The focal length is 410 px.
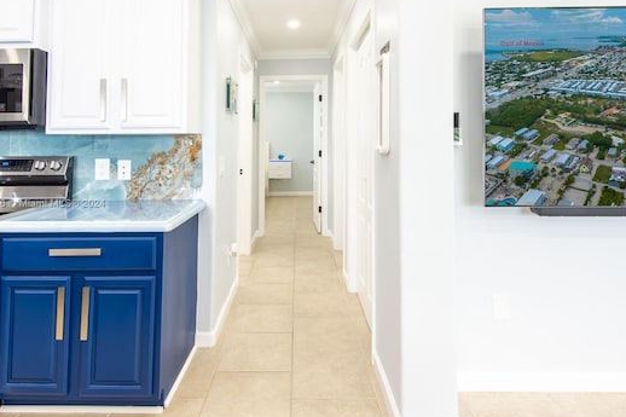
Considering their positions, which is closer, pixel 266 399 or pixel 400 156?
pixel 400 156

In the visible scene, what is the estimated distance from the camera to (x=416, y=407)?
173 cm

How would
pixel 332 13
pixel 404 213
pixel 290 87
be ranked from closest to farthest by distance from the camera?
pixel 404 213 < pixel 332 13 < pixel 290 87

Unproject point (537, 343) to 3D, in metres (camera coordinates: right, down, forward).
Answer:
(1.19, 0.71, 2.09)

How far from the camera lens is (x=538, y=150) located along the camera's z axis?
6.19 ft

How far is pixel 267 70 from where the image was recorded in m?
5.39

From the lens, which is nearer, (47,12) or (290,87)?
(47,12)

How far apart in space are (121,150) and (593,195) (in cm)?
266

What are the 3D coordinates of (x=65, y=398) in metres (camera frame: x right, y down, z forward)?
(-1.14, 0.88, 1.97)

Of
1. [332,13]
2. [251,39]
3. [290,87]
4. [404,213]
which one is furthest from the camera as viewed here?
[290,87]

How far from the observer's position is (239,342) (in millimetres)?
2731

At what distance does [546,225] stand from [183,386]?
82.5 inches

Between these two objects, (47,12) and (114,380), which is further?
(47,12)

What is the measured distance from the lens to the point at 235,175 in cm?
344

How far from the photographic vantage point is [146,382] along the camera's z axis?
1.95 metres

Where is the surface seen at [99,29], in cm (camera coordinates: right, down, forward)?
(-117, -99, 231)

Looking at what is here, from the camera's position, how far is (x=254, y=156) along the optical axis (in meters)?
5.17

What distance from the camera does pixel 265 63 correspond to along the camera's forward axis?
541 cm

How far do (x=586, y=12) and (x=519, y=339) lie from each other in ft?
5.40

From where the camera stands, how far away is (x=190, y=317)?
254cm

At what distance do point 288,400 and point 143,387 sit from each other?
69 centimetres

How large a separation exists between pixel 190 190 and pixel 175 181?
101mm

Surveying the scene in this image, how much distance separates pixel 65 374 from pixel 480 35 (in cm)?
256
